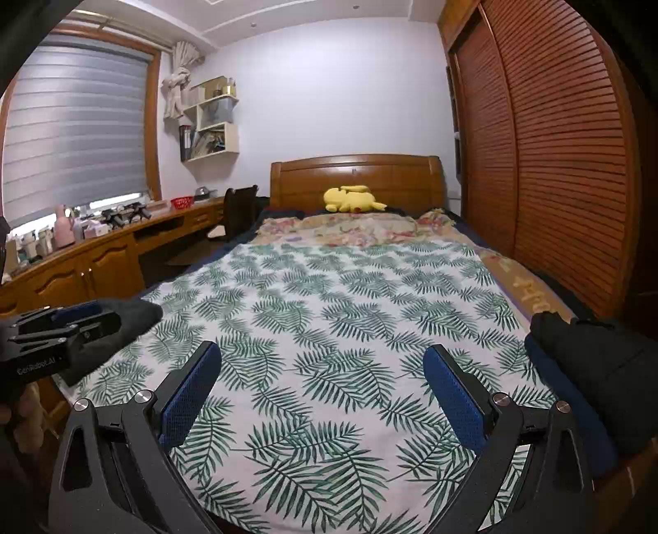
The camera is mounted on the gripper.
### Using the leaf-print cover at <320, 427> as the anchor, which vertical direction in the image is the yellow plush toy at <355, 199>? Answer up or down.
up

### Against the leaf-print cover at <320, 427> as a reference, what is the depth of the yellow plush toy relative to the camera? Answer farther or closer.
farther

